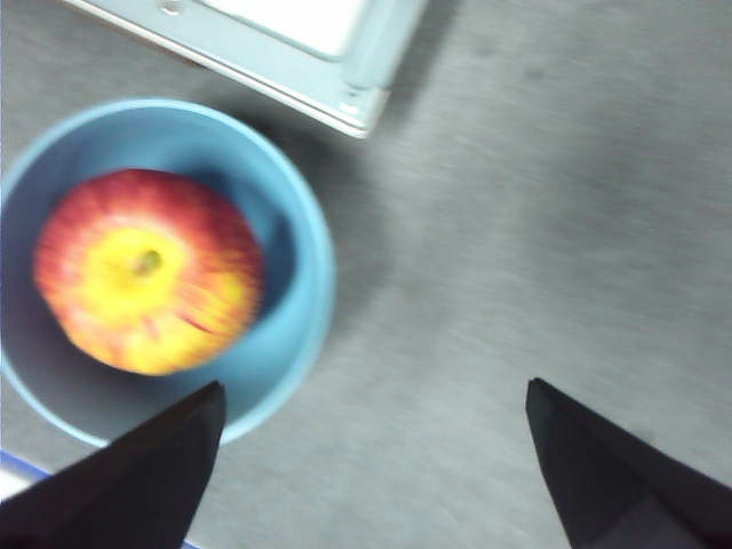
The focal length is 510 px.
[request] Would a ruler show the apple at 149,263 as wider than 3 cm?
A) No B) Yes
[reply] B
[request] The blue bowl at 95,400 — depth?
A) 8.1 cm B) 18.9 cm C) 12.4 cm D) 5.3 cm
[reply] B
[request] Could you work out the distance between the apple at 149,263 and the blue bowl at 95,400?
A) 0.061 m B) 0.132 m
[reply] A
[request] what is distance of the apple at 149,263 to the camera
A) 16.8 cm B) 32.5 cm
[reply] A
